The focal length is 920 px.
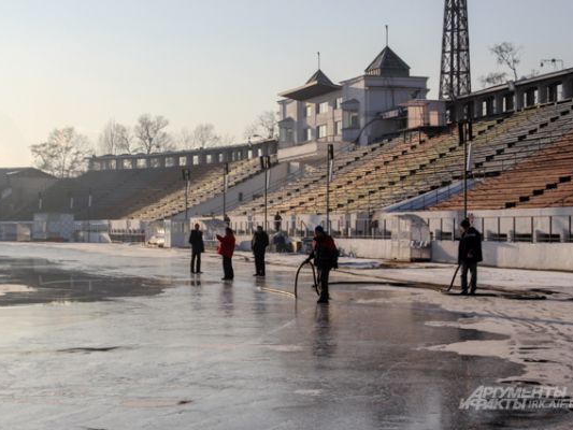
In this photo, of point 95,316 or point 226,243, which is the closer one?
point 95,316

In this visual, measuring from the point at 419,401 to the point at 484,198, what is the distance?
4004 cm

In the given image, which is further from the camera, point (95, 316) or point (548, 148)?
point (548, 148)

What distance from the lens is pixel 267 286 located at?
27.3 meters

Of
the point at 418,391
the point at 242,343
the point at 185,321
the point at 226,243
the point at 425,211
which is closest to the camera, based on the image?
the point at 418,391

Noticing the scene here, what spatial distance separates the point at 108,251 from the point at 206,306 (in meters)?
47.4

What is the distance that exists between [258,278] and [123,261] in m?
17.2

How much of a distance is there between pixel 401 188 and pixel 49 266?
1060 inches

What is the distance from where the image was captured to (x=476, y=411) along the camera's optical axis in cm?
851

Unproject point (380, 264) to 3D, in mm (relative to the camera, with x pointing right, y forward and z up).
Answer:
(4102, 40486, -2193)

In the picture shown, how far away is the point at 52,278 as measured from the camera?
3103 cm

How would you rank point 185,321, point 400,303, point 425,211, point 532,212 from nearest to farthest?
1. point 185,321
2. point 400,303
3. point 532,212
4. point 425,211

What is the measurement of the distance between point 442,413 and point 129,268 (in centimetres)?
3212

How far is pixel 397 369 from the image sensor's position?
436 inches

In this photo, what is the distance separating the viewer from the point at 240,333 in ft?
49.4

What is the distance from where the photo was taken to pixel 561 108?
215 ft

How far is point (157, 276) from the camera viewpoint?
3261 cm

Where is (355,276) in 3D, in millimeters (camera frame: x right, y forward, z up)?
(2446, 32823, -2198)

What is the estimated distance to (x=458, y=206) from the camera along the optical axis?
156ft

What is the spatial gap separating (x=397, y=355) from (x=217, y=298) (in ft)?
35.8

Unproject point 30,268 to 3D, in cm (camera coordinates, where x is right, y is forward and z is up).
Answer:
(-1081, 3896, -225)

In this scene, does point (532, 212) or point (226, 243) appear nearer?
point (226, 243)

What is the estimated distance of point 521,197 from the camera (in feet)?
147
